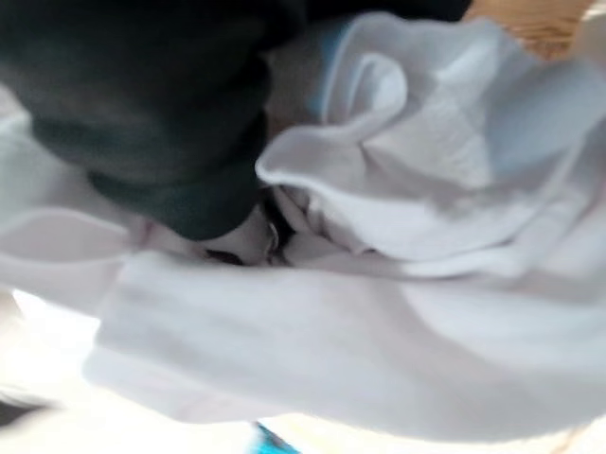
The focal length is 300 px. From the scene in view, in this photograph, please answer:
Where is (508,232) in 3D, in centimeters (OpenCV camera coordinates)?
(5.9, -0.2, 8.1)

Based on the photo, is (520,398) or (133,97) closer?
(133,97)

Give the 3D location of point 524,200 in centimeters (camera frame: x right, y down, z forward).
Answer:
(6.3, -1.1, 8.0)

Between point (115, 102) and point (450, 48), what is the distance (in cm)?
8.7

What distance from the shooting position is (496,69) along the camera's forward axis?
8.4 cm

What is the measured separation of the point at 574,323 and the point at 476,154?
5.3 cm

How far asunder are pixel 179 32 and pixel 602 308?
123 millimetres

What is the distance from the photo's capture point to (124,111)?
0.064m

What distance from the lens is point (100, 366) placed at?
0.333 feet

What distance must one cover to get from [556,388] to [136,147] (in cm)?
13.3

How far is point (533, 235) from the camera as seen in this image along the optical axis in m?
0.082

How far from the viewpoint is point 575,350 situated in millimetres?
83

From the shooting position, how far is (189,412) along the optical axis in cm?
10.7

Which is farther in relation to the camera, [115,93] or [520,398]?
[520,398]

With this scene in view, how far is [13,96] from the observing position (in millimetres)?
66

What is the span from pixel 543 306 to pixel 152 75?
11.1cm

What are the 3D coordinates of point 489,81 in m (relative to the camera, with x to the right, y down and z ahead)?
(0.056, -0.045, 0.084)

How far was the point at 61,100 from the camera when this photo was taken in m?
0.063

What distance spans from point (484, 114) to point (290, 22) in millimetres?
59

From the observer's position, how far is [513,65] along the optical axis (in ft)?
0.277
